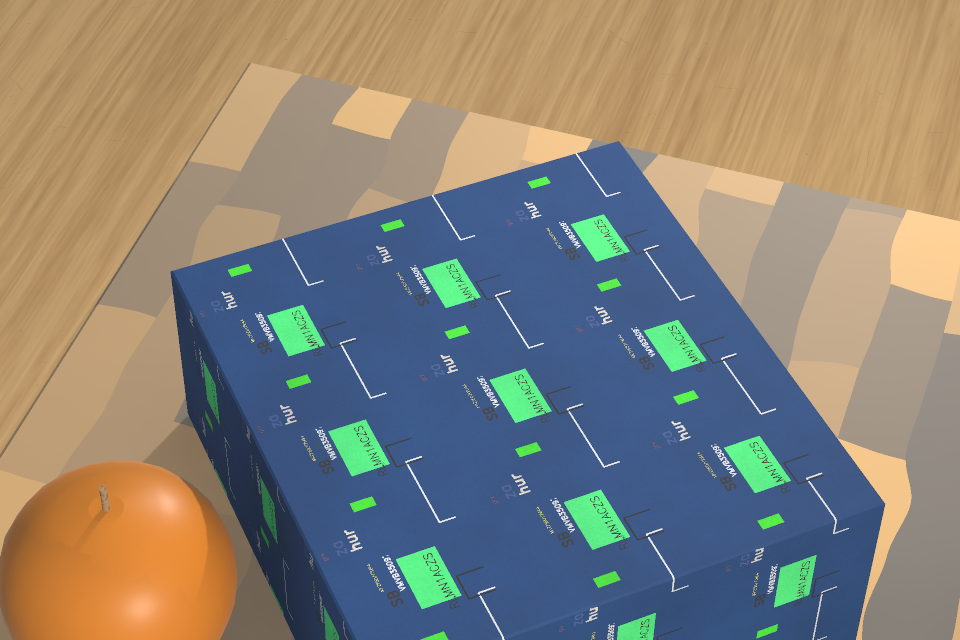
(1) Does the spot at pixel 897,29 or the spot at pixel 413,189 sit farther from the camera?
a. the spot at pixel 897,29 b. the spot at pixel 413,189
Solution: a. the spot at pixel 897,29
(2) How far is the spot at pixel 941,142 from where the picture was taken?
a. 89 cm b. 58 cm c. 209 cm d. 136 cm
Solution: c. 209 cm
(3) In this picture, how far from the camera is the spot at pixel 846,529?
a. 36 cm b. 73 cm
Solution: b. 73 cm
